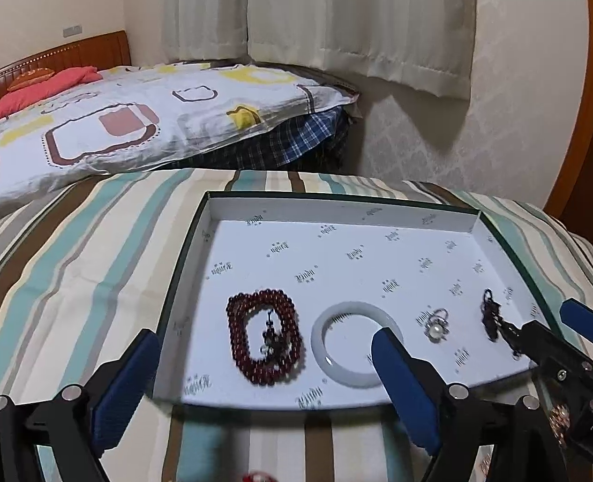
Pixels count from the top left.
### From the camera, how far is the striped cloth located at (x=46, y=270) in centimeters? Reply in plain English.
Around 21 cm.

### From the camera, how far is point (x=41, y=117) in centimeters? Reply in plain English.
Around 57 cm.

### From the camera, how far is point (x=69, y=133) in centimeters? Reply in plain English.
Around 44 cm.

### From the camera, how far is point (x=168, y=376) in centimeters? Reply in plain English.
Around 15 cm.

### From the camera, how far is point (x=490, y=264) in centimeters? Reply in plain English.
Around 28 cm.

